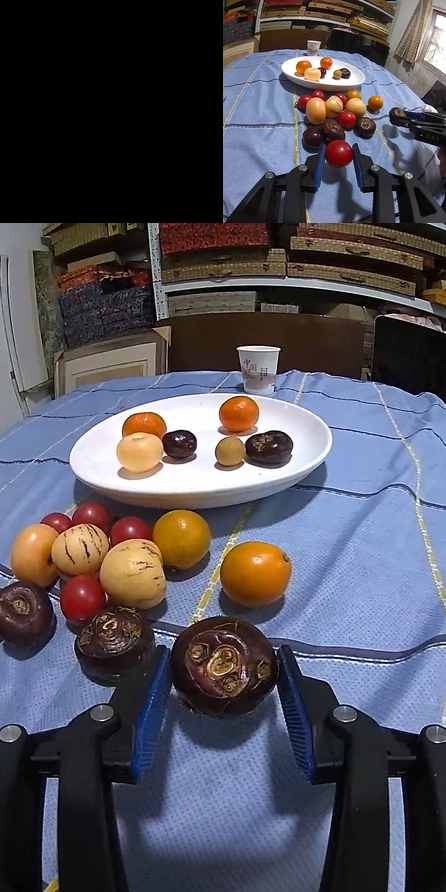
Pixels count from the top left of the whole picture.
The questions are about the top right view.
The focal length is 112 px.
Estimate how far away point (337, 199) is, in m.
0.112
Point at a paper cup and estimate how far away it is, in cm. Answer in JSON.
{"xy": [314, 47], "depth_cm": 46.5}
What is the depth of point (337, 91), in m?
0.284
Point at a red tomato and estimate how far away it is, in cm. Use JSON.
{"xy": [338, 153], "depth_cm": 10.5}
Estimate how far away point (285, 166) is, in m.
0.125
